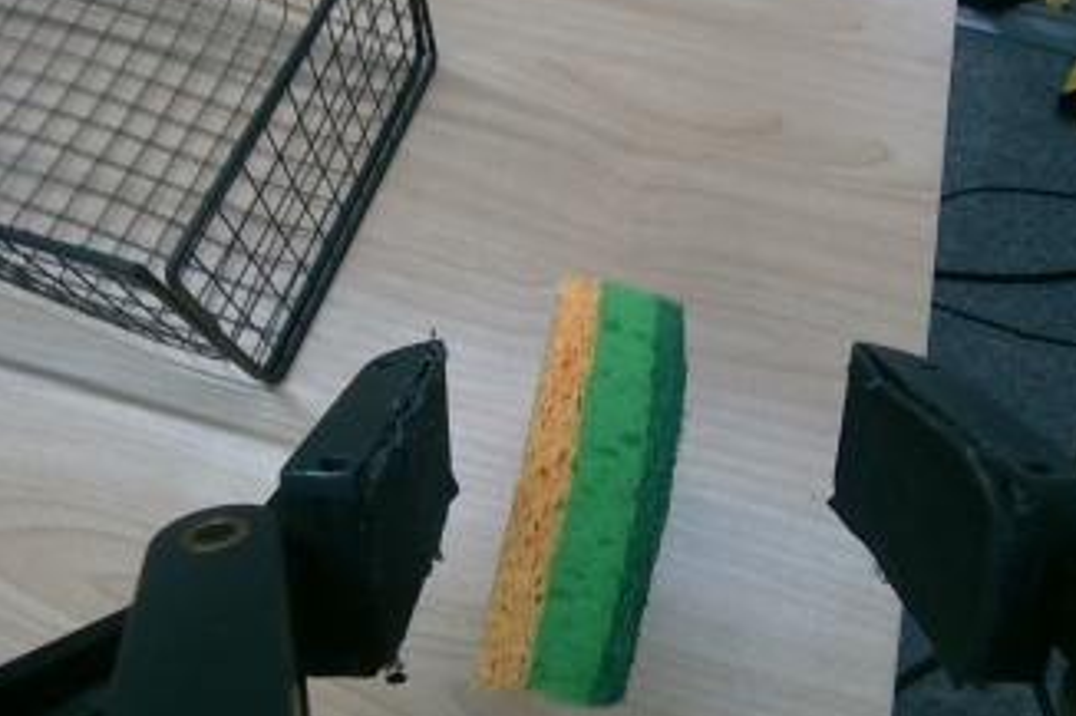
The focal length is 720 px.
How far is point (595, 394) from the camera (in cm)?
12.7
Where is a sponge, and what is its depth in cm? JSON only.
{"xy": [585, 519], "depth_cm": 11.9}
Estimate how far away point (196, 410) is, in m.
0.225
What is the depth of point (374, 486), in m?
0.072
